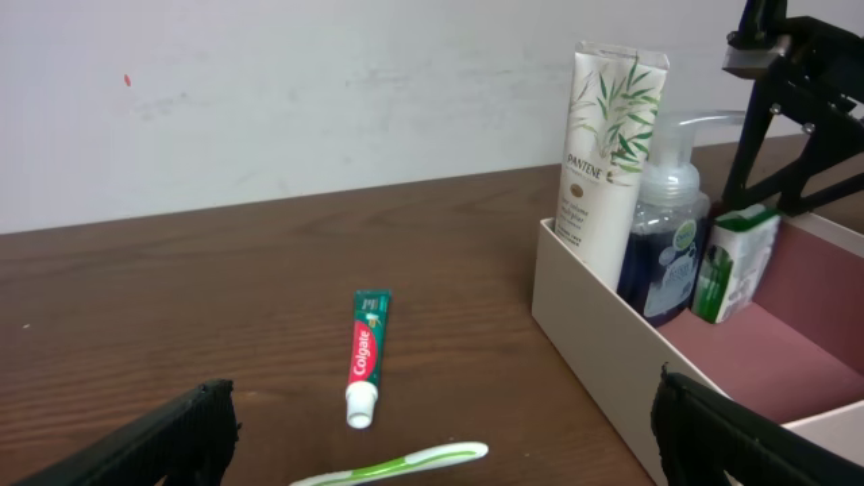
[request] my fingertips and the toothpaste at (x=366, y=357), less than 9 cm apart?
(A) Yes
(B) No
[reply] B
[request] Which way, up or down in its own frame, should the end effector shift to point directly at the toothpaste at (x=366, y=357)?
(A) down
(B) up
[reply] A
